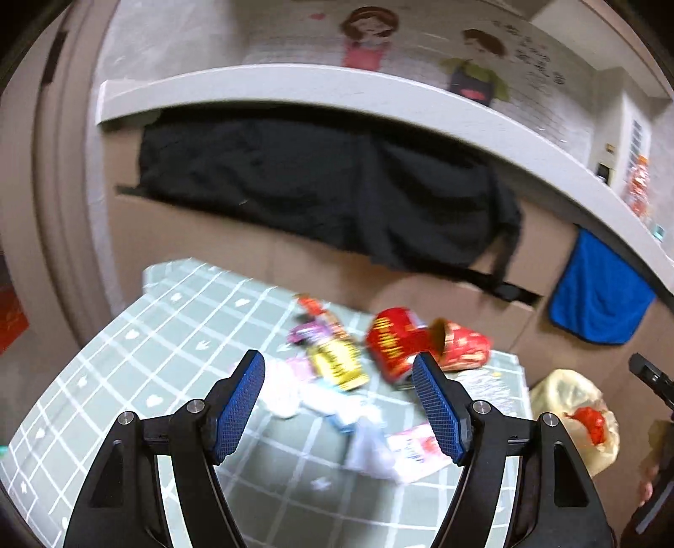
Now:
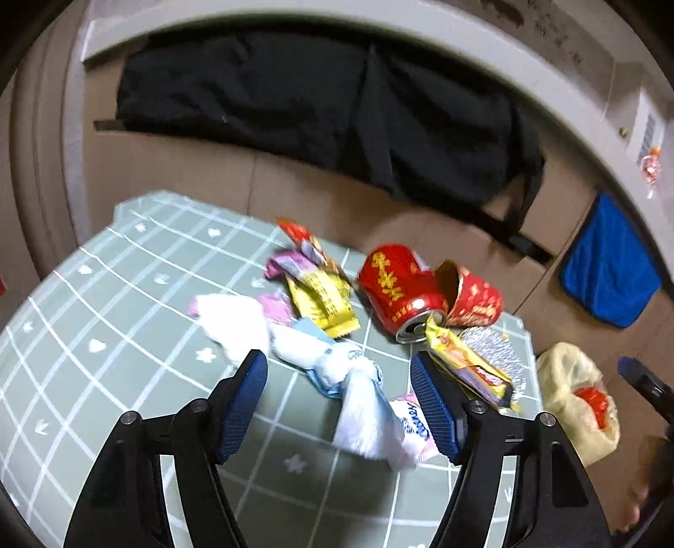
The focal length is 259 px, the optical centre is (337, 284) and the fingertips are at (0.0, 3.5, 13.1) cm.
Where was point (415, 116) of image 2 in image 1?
[406, 195]
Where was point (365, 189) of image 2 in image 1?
[367, 262]
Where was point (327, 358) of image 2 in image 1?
[342, 404]
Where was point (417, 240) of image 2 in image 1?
[415, 300]
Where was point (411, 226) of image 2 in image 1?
[409, 289]
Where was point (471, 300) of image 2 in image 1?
[459, 350]
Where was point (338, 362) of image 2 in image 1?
[350, 407]
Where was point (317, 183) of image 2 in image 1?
[327, 257]
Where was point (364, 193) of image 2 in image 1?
[367, 265]
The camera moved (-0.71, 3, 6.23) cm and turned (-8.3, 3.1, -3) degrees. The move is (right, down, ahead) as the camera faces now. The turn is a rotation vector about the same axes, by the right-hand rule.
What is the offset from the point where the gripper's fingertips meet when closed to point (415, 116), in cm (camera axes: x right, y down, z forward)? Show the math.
Same point in image 1: (406, 195)
Lens distortion: too large to triangulate
Depth ≈ 22.5 cm
Right of the camera ≈ 8.4 cm
Down from the camera ≈ -18.0 cm
From the fingertips = (right, down, depth) − fingertips = (8.4, -18.0, 22.5) − (0.0, 3.5, 13.1) = (8.4, -21.5, 9.4) cm
If I closed now, would that point be between the fingertips? no
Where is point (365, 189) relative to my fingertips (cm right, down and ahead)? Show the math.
Same point in image 1: (367, 262)
Lens distortion: too large to triangulate
Depth ≈ 29.7 cm
Right of the camera ≈ 3.3 cm
Down from the camera ≈ -11.5 cm
From the fingertips = (right, down, depth) − fingertips = (3.3, -11.5, 29.7) − (0.0, 3.5, 13.1) = (3.3, -15.0, 16.6) cm
If I closed now, would that point be between the fingertips? no
